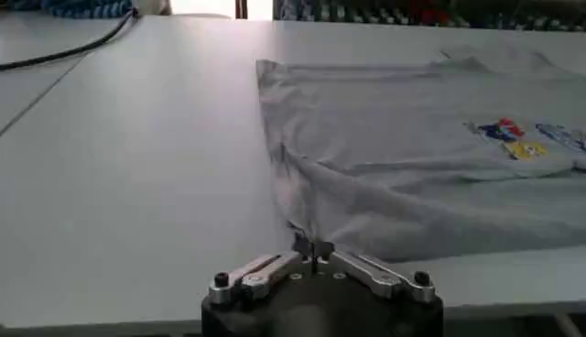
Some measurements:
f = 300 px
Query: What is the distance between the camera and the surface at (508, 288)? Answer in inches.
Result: 9.0
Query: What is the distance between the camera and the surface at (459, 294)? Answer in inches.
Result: 8.7
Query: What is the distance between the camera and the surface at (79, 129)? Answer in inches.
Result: 13.1
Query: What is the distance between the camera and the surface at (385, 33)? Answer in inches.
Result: 24.0
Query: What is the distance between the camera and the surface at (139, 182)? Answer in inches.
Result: 11.2
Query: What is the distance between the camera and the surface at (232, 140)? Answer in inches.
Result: 13.3
